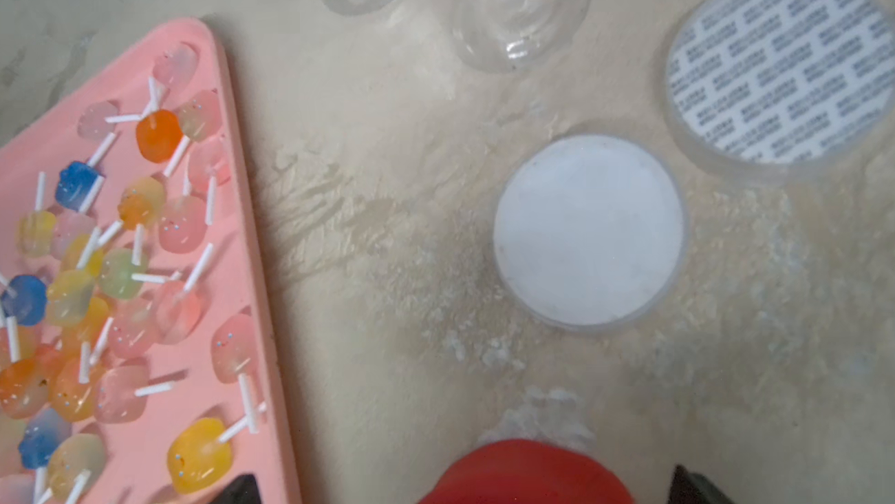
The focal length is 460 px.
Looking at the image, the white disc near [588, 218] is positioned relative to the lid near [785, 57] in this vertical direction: down.
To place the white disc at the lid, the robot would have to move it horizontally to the right in the image.
